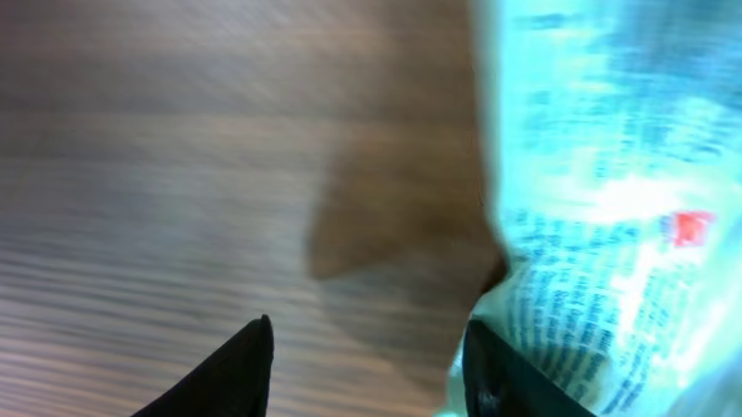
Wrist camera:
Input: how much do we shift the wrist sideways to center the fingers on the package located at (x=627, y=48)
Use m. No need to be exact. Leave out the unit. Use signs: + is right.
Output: 0.04
